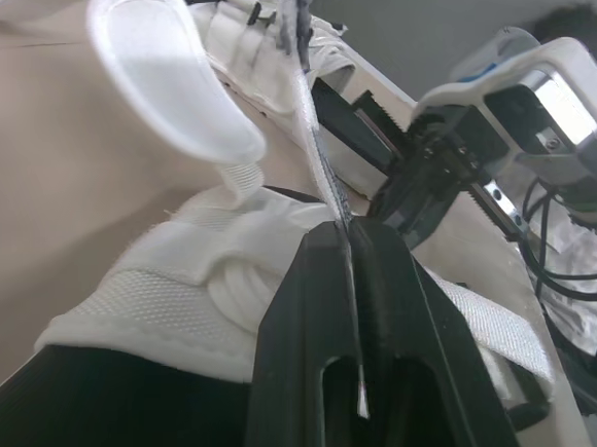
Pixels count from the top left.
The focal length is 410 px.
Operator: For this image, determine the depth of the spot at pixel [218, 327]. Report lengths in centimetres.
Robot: 9.3
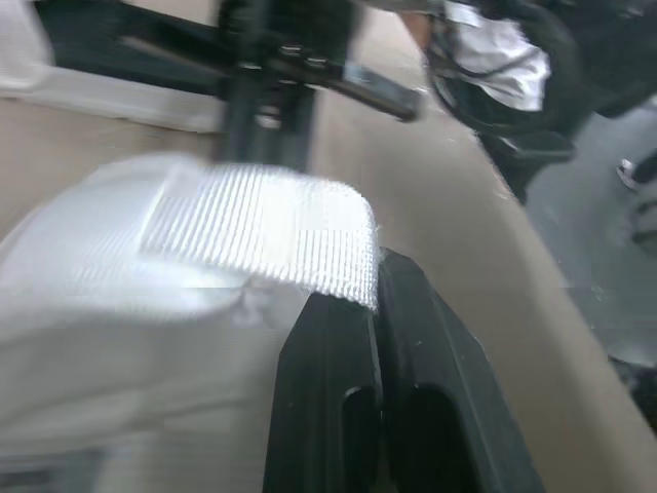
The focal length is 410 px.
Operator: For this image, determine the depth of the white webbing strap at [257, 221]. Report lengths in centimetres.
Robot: 7.1
